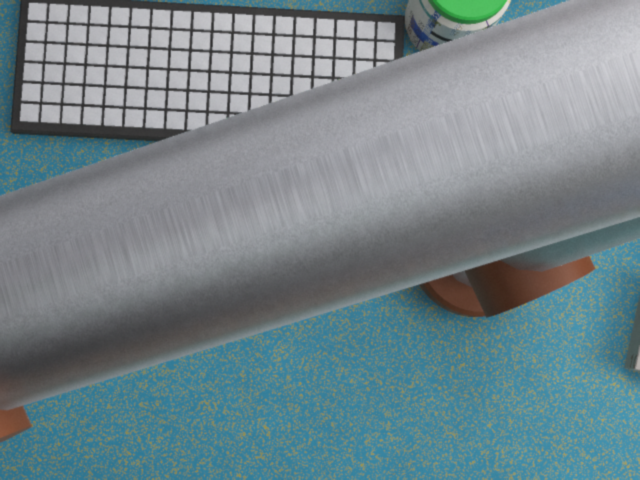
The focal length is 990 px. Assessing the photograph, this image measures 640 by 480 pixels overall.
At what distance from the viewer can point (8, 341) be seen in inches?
11.88

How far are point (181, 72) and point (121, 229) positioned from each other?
2.096 feet

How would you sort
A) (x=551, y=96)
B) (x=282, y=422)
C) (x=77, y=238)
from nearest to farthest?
1. (x=551, y=96)
2. (x=77, y=238)
3. (x=282, y=422)

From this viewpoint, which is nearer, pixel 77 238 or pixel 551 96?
pixel 551 96

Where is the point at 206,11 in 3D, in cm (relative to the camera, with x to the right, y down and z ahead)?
(-10.6, -21.3, 91.9)

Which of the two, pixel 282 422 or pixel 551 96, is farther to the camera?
pixel 282 422

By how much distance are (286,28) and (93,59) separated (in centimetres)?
18.0

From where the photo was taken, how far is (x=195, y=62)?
2.989 feet

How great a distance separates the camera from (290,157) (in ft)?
0.938

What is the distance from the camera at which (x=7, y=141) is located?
3.002ft

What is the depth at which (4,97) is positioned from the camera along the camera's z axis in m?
0.919

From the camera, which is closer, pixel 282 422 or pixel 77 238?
pixel 77 238

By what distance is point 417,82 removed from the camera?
0.935 ft

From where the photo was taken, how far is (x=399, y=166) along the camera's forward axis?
279 millimetres

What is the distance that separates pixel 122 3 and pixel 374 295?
68.2cm

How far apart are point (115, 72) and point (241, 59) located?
0.381 ft

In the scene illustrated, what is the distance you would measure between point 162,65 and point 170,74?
0.037ft

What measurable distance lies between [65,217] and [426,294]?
2.086ft

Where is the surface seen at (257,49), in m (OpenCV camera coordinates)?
(-0.058, -0.176, 0.914)

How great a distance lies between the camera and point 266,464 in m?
0.893

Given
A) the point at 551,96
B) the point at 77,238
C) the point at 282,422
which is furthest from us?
the point at 282,422

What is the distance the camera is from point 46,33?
2.993ft

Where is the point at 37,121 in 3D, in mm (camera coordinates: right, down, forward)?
(-258, -108, 901)
